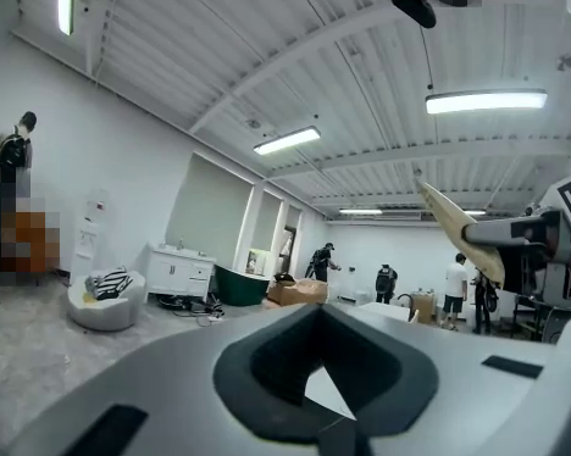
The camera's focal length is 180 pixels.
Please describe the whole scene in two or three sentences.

The scene is a spacious indoor room with white walls, a ribbed white ceiling and bright rectangular lights. A rounded pale seat, a white cabinet and a dark green tub stand along the left side, while several people are standing farther back and at the far left. A dark gripper part and a pale, smooth surface occupy the foreground.

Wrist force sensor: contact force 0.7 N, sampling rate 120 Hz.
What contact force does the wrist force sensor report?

0.7 N

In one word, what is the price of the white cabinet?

Unknown

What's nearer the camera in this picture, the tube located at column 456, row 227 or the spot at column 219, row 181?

The tube located at column 456, row 227.

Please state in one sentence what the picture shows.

The picture shows a wide-angle view of a large white room with several people, assorted furniture and equipment, and part of a gripper in the foreground.

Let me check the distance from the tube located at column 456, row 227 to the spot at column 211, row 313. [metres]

Roughly 3.01 m.

